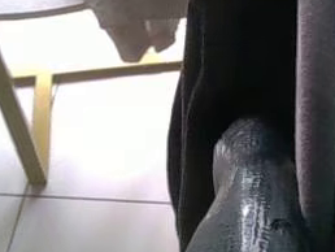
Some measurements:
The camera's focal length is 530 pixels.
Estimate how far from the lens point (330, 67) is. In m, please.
~0.068 m
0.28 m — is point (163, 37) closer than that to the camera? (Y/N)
N
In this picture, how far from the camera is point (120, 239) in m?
~0.913 m
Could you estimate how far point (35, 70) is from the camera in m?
~1.098 m
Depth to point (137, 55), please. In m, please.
~0.603 m
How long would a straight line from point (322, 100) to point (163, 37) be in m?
~0.535 m
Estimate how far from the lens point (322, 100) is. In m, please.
~0.067 m
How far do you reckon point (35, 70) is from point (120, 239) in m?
~0.399 m
